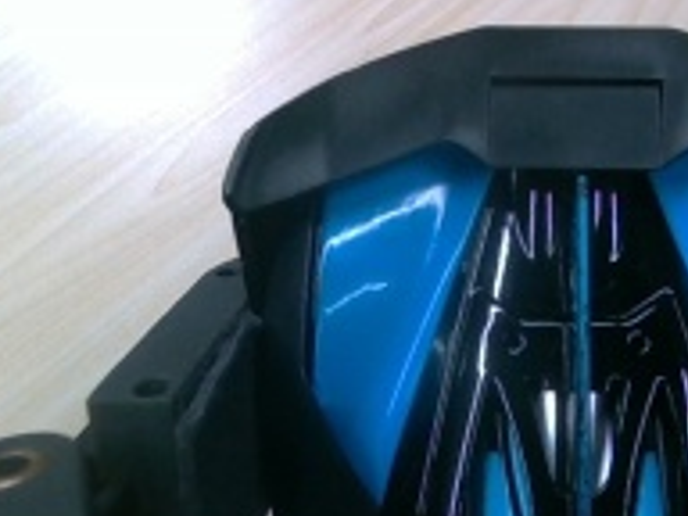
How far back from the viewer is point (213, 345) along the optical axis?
78 mm

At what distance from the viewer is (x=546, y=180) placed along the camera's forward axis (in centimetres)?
7.4

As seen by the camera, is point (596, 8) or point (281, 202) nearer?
point (281, 202)

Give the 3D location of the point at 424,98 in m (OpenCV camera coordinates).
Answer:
(0.008, -0.015, 0.075)

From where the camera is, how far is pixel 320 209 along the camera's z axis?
7.8 cm

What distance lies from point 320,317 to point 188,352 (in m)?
0.013

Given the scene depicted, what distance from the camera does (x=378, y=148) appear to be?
7.5 centimetres

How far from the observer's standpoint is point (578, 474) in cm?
7.3

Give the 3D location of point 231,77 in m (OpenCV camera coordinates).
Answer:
(-0.040, -0.066, 0.295)

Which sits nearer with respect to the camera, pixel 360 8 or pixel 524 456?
pixel 524 456

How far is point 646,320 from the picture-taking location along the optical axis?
0.072 meters

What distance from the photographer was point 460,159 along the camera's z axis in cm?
7.5

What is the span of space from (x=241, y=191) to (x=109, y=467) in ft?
0.091

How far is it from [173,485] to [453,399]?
2.6 centimetres

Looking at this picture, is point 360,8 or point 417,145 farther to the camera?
point 360,8

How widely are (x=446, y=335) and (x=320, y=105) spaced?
0.084ft

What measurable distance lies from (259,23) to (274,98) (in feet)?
0.131

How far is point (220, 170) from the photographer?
27.3 cm

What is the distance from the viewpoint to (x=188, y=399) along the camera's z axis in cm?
7.2

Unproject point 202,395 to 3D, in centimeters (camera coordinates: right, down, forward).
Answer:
(-1.2, 1.2, 7.3)

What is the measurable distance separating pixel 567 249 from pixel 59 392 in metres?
0.197
